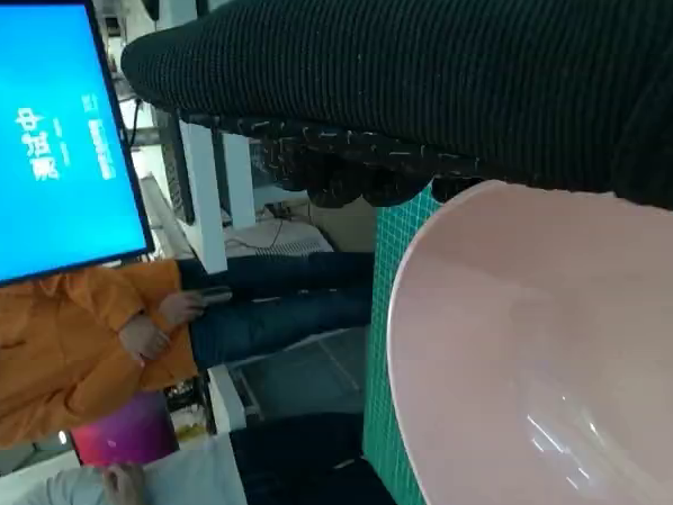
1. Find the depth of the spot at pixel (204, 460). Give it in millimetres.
About 1230mm.
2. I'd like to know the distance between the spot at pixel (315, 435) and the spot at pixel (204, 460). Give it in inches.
Approximately 12.5in.
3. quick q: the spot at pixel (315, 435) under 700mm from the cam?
no
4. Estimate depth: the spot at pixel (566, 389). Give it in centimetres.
It's roughly 21.1cm from the lens.
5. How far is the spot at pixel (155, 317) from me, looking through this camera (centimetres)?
Depth: 112.0cm.
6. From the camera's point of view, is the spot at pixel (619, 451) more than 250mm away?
no
